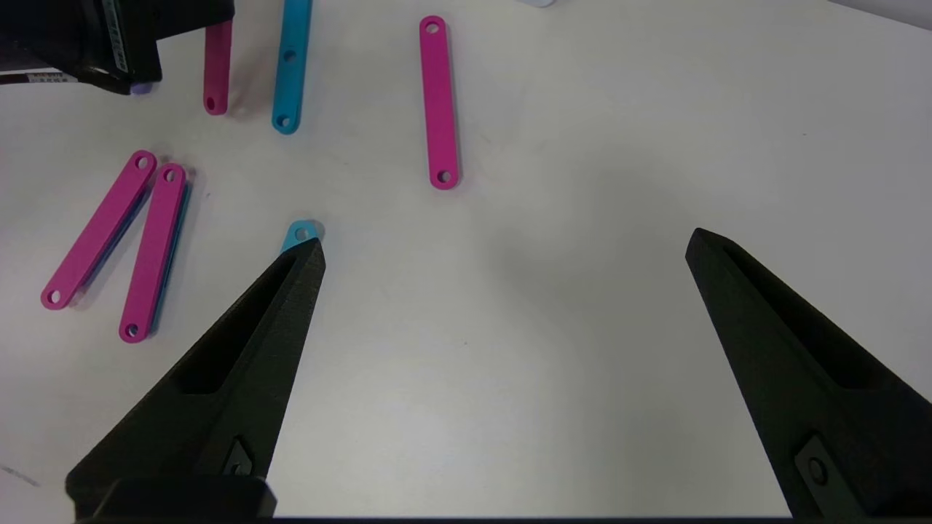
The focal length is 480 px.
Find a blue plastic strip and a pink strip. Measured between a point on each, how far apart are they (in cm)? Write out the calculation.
Blue plastic strip: at (286, 92), depth ~ 34.8 cm
Pink strip: at (82, 259), depth ~ 33.5 cm
Offset across the image ~ 18.8 cm
Depth offset = 34.8 - 33.5 = 1.3 cm
Distance = sqrt(offset across the image**2 + depth offset**2) = sqrt(18.8**2 + 1.3**2) = 18.8 cm
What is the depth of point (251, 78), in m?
0.361
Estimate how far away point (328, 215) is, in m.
0.341
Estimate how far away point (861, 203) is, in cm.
32.3
